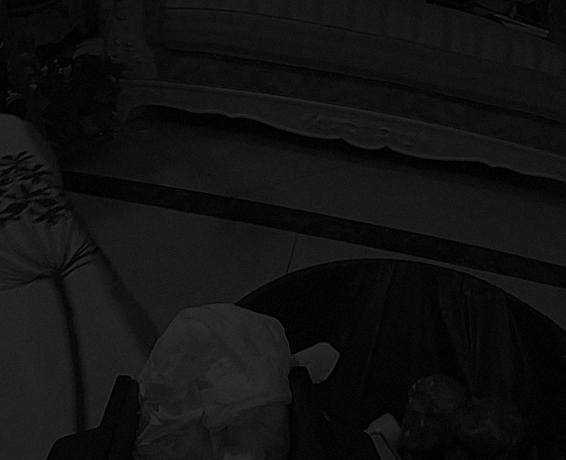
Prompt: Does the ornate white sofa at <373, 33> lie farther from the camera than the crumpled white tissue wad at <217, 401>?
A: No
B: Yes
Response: B: Yes

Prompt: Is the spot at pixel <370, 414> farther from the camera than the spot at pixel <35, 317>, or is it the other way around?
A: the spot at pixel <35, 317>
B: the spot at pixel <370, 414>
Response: B: the spot at pixel <370, 414>

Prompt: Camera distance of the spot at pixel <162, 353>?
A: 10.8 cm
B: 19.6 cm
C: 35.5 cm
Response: A: 10.8 cm

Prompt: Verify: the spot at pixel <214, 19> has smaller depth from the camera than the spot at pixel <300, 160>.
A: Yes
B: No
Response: A: Yes

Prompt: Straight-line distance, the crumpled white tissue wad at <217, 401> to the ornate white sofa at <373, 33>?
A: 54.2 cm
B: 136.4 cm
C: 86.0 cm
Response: B: 136.4 cm

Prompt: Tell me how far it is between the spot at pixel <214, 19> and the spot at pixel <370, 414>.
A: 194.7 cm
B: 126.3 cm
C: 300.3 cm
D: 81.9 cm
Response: B: 126.3 cm

